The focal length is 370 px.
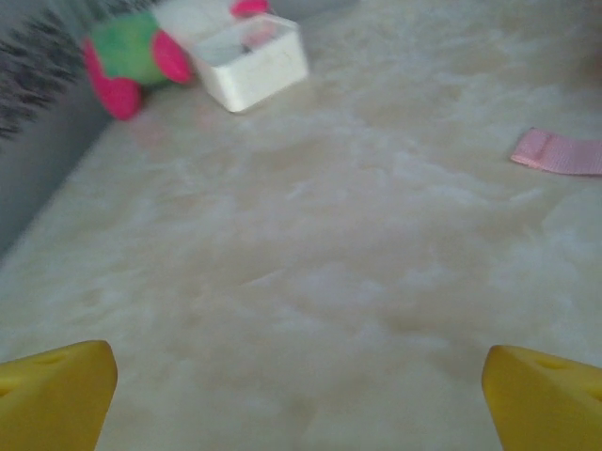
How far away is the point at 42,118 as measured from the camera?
395 millimetres

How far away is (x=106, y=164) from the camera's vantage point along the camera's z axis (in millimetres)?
330

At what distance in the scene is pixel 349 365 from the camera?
0.141m

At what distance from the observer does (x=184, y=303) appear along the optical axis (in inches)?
7.43

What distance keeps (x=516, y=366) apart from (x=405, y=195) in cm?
12.0

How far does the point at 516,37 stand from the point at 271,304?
259 mm

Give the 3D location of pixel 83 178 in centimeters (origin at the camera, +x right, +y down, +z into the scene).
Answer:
(-18.9, -4.5, 32.9)

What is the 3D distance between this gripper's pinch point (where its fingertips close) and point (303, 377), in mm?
55

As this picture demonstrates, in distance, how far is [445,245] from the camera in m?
0.164

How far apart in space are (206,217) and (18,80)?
0.306 metres

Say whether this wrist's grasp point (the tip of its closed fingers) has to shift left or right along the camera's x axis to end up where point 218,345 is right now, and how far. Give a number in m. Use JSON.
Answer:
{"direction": "left", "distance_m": 0.035}

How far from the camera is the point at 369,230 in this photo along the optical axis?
0.603ft

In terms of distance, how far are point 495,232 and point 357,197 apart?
0.070 meters

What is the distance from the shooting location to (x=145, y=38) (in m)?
0.366

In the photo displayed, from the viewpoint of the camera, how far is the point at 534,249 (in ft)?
0.490

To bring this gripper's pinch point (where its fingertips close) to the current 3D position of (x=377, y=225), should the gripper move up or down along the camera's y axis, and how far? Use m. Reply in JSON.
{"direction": "up", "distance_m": 0.036}

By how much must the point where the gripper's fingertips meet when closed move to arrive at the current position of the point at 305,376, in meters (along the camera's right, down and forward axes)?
(0.003, 0.023, 0.050)

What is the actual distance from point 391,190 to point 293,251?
0.203ft

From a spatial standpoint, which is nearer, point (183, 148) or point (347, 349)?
point (347, 349)

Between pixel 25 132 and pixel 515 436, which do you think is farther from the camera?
pixel 25 132

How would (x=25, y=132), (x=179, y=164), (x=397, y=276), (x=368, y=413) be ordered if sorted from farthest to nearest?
(x=25, y=132) > (x=179, y=164) > (x=397, y=276) > (x=368, y=413)

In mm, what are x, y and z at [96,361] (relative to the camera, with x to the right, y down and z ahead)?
(-48, 32, 88)

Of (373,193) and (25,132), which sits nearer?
(373,193)

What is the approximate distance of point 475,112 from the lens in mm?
220

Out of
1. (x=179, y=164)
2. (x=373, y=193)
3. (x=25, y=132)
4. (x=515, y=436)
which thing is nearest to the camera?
(x=515, y=436)

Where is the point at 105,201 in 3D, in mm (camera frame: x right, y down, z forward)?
(-147, -21, 286)

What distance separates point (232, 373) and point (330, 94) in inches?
8.69
